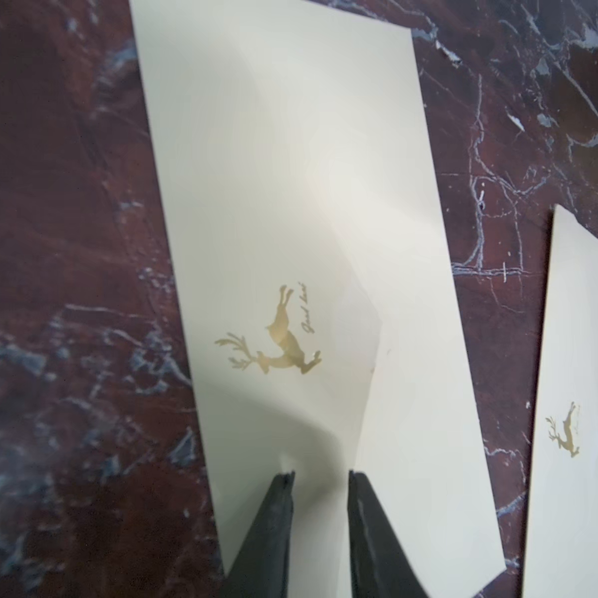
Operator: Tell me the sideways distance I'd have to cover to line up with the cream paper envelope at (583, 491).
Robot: 5.4in to the right, roughly.
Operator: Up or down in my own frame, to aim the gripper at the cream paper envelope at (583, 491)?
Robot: The gripper should go down.
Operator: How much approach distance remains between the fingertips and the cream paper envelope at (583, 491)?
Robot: 2.0in forward.
